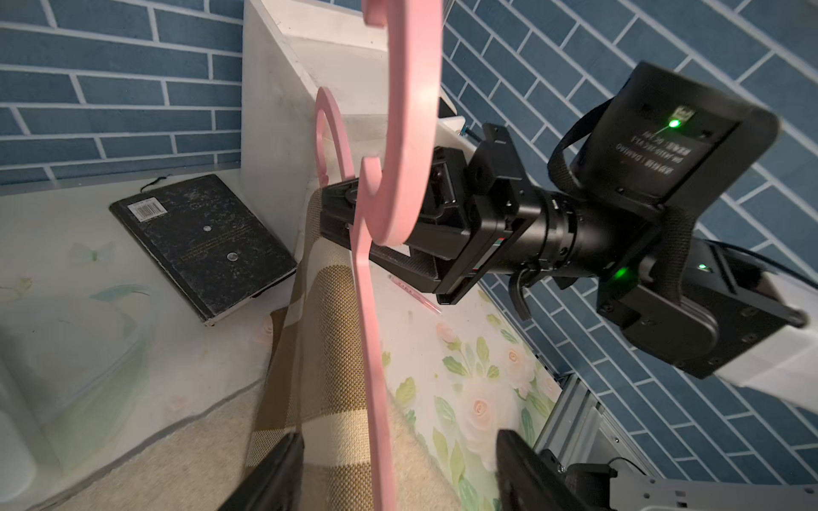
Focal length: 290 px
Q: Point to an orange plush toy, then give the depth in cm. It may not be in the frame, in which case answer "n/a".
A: n/a
